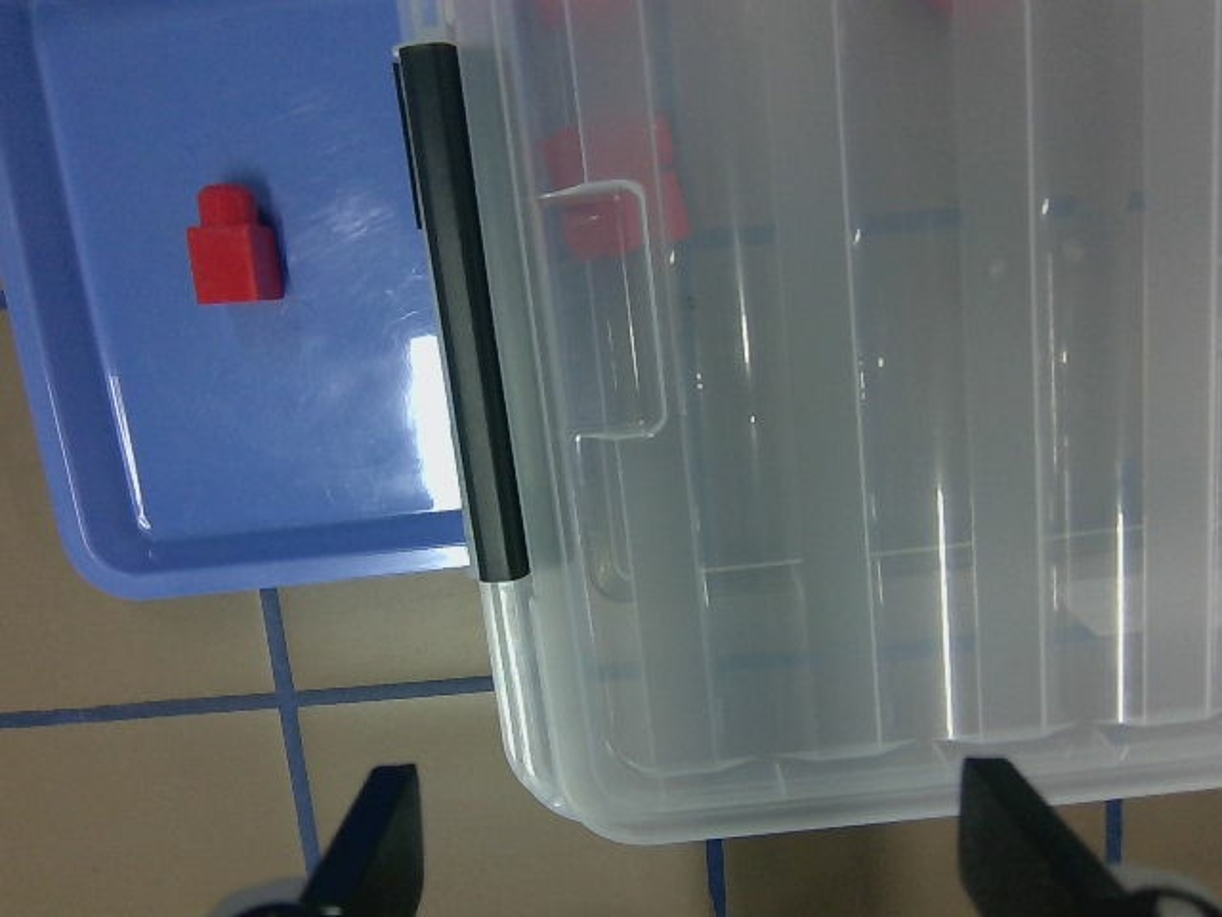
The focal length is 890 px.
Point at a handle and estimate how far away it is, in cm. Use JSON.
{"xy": [430, 85], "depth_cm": 27.4}
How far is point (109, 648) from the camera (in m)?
0.500
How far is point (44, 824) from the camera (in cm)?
52.3
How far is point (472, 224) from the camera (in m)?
0.284
